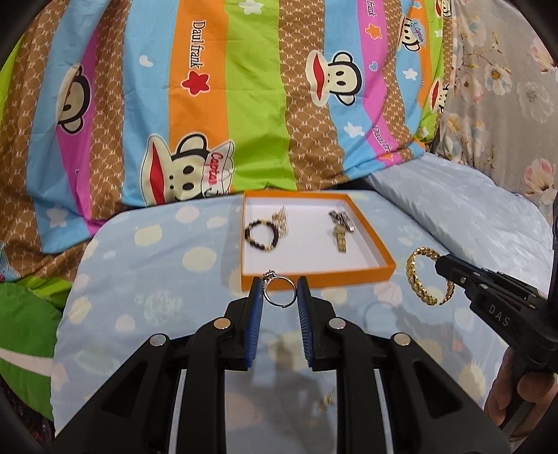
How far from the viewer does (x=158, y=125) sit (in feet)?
1.16

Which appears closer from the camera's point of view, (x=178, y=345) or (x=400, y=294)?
(x=178, y=345)

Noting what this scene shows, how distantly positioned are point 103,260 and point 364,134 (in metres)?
0.68

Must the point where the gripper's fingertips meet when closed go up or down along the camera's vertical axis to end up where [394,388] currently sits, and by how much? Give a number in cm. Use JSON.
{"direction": "down", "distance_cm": 1.7}

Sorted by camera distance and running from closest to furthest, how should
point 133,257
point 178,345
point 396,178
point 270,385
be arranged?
1. point 178,345
2. point 270,385
3. point 133,257
4. point 396,178

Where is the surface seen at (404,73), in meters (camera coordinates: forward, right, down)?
(0.587, 0.504, -0.614)

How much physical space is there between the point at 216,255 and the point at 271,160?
0.923ft

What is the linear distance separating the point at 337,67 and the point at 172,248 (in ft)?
2.13

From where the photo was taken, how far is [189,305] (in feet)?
0.74

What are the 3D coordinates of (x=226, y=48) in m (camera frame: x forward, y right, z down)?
(0.380, -0.130, -0.440)

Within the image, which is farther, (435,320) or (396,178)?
(396,178)

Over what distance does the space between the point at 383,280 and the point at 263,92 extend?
0.48m

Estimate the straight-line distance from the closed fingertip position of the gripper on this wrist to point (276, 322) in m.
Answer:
0.11

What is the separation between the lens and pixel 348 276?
10.00 inches

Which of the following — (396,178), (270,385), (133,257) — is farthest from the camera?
(396,178)

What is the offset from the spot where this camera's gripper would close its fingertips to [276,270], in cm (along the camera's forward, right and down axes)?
(15.4, -0.3, 2.3)

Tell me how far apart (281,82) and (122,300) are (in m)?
0.57

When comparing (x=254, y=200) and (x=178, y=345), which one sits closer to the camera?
(x=178, y=345)

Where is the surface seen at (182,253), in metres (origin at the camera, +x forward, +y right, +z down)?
(0.289, -0.140, 0.039)

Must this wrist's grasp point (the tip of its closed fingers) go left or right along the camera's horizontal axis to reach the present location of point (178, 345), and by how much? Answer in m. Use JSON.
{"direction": "left", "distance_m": 0.038}

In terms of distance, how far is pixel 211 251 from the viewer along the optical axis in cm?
29.9

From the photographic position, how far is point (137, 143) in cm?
35.9

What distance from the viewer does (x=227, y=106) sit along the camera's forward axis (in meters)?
0.42

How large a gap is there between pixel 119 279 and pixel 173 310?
0.341 ft

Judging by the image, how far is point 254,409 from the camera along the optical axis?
0.461ft

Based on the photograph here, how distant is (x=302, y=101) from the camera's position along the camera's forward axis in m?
0.49

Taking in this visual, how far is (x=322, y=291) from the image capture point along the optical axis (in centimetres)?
25.8
